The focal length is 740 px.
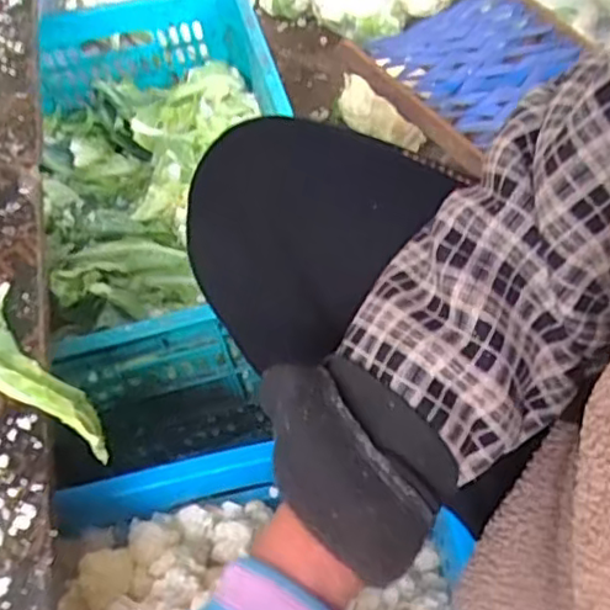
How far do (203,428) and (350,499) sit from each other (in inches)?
22.65

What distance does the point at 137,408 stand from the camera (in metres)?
0.805

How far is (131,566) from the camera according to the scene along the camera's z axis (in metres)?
0.580

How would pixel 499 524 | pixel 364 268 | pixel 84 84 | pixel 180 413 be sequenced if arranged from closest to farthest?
pixel 499 524, pixel 364 268, pixel 180 413, pixel 84 84

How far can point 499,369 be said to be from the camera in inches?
12.82

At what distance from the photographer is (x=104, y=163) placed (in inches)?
41.62

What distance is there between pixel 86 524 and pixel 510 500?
1.192 feet

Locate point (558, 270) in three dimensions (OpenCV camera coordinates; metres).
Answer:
(0.110, -0.015, 0.308)

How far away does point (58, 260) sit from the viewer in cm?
88.1

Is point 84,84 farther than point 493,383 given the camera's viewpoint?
Yes

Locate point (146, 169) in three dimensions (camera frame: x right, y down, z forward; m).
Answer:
(-0.212, -0.187, 1.029)

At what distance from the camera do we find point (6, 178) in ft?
2.231

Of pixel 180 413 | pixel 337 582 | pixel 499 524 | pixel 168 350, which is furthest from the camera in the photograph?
pixel 180 413

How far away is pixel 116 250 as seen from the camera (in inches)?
33.95

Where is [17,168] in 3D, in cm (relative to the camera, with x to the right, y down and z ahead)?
(-25.2, -12.4, 68.9)

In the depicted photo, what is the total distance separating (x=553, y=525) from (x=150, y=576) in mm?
342

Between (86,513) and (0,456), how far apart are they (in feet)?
0.349

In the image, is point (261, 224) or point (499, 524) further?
point (261, 224)

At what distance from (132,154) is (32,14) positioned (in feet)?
0.803

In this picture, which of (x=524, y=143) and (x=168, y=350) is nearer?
(x=524, y=143)

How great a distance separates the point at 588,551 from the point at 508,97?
0.675 metres

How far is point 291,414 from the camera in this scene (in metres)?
0.329

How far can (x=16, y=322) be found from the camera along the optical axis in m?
0.575
